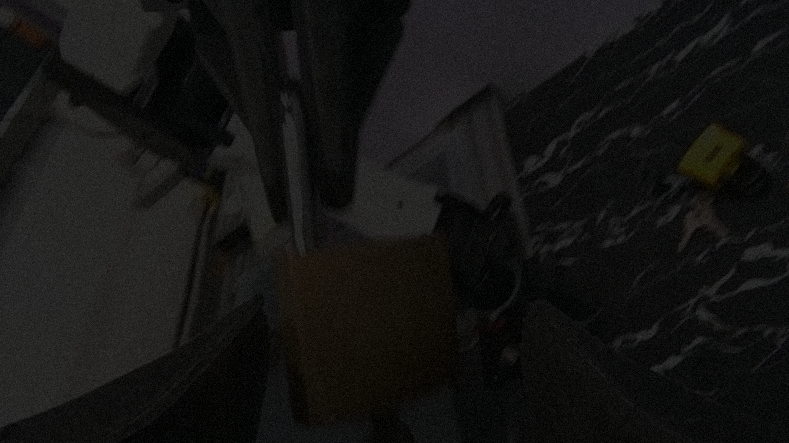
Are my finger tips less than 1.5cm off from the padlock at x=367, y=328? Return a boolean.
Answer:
False
